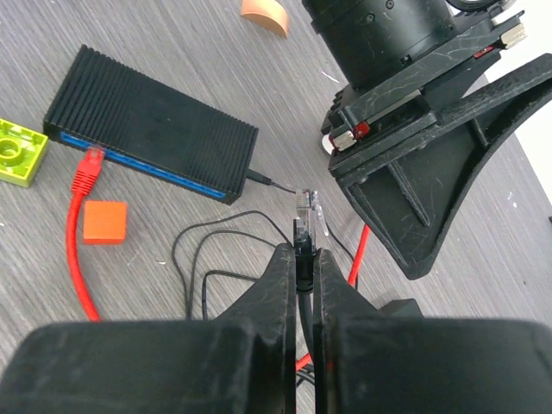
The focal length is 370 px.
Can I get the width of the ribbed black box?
Around 6.7 centimetres.

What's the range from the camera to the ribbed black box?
Around 27.4 centimetres.

